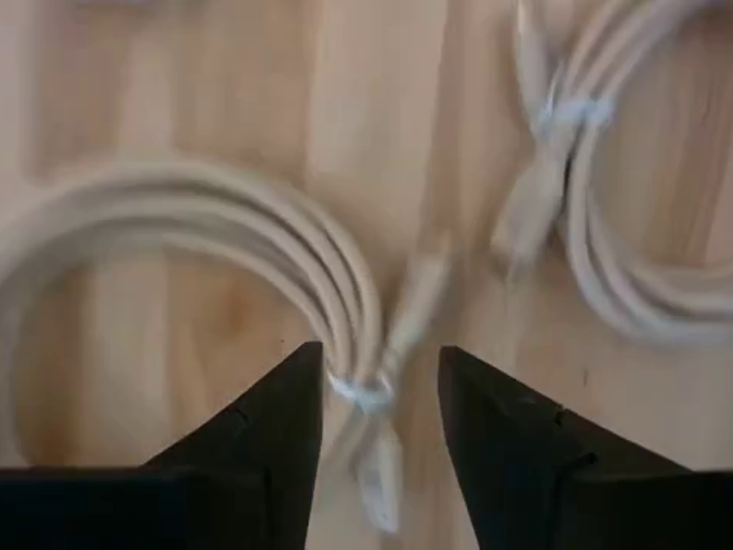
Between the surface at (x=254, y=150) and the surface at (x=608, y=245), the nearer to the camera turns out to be the surface at (x=254, y=150).
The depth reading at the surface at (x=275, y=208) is 0.170 meters.
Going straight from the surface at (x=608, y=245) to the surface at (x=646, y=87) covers 0.066 meters.
